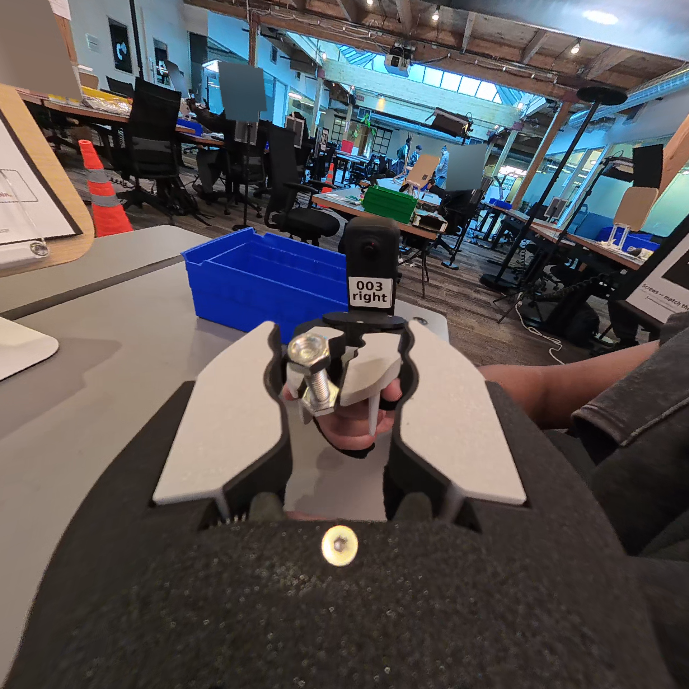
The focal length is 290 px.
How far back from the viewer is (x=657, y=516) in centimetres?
24.2

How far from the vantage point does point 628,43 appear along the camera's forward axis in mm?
2763

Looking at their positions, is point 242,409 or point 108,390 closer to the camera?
point 242,409

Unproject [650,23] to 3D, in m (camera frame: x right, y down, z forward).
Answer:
(2.788, -2.925, 2.637)

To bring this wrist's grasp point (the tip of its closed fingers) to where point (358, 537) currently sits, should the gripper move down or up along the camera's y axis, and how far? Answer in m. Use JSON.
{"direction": "down", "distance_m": 0.043}

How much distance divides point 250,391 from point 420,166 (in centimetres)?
273.8

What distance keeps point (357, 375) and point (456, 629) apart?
4.37 inches

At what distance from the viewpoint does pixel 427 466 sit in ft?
0.216

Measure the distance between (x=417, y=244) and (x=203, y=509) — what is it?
1.959m

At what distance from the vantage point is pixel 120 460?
0.219 ft

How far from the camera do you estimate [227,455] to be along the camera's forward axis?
68mm

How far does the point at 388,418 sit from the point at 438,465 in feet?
0.661

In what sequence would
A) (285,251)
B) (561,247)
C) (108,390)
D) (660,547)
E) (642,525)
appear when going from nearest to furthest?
1. (660,547)
2. (642,525)
3. (108,390)
4. (285,251)
5. (561,247)

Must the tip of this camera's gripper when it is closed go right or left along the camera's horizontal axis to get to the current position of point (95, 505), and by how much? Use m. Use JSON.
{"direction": "left", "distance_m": 0.049}

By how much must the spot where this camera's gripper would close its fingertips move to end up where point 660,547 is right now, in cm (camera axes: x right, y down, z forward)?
(24.0, 16.3, 7.6)

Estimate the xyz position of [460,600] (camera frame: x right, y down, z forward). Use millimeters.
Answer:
(17, 38, 43)

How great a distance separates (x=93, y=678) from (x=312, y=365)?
3.29 inches

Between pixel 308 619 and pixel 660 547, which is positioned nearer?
pixel 308 619

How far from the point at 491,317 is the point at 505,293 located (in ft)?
3.382

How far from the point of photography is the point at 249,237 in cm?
56.7

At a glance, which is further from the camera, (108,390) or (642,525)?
(108,390)

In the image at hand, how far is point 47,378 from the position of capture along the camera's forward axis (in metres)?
0.306

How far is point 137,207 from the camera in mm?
2843

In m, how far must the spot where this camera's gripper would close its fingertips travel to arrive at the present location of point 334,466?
0.208

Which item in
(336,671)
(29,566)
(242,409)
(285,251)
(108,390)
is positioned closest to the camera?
(336,671)

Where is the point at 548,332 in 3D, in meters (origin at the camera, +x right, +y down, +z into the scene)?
(1.966, -0.112, 2.781)

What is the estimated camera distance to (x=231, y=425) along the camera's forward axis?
7.5cm
